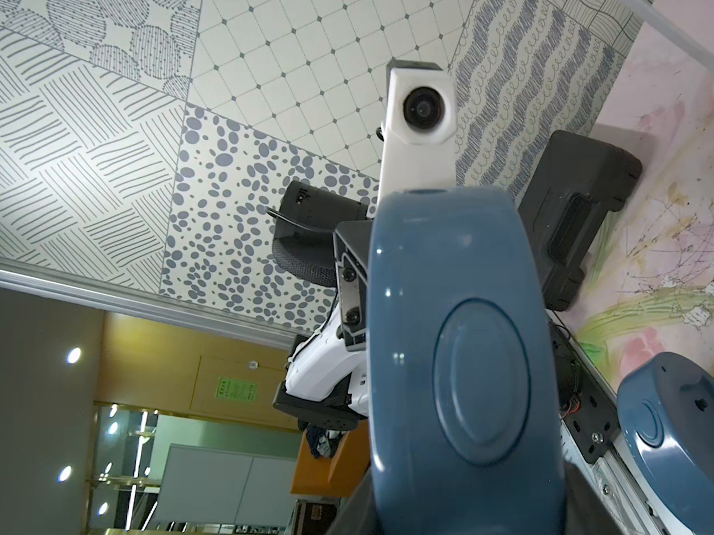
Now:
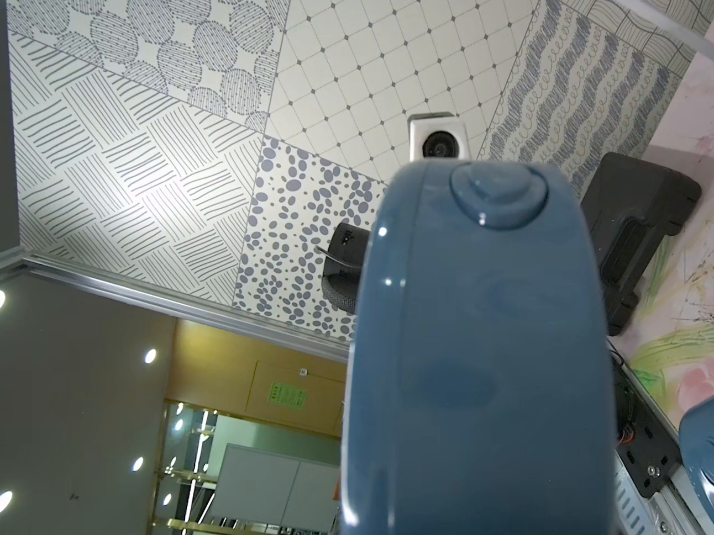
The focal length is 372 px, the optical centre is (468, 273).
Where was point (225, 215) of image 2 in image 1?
[145, 193]
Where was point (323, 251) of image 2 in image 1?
[262, 230]
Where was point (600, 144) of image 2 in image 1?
[549, 122]
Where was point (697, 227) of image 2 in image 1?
[638, 203]
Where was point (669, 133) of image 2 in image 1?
[613, 112]
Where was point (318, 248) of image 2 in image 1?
[255, 229]
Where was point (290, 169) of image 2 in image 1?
[220, 142]
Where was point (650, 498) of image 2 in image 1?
[594, 463]
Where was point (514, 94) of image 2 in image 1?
[462, 67]
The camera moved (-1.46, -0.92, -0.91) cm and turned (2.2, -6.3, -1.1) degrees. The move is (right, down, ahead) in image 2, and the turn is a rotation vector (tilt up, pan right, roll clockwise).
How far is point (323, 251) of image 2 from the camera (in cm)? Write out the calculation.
Match in image 1: (262, 230)
Lens distortion: small
Corrected for the turn = (262, 230) rotated by (-2.2, 6.3, 1.1) degrees = (314, 243)
Parallax in x = 314 - 323 = -9 px, too small to triangulate
Depth by eye ≈ 68.2 cm
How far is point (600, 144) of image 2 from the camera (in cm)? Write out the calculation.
Match in image 1: (549, 122)
Lens distortion: small, but non-square pixels can throw off triangulation
Depth by eye ≈ 66.7 cm
